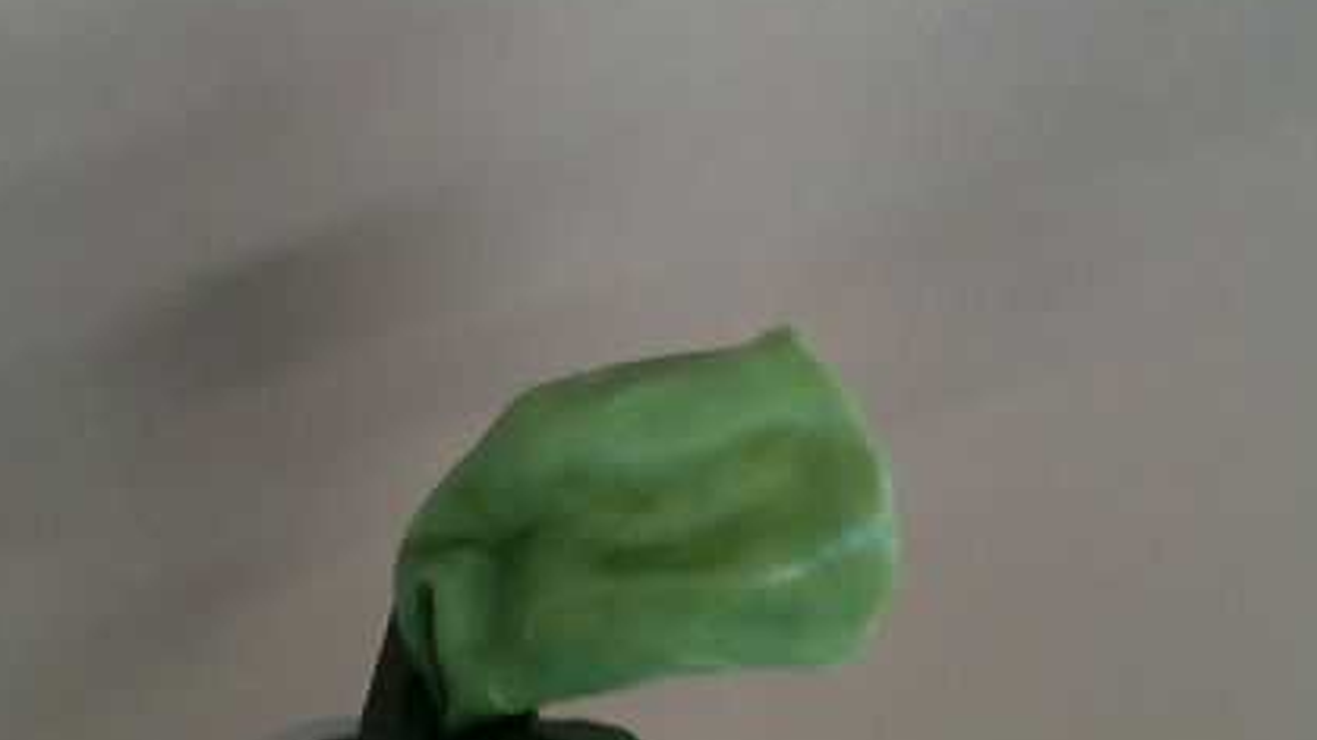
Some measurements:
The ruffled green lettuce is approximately 3.3 cm in width.
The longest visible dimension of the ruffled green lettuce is 5.4 cm.
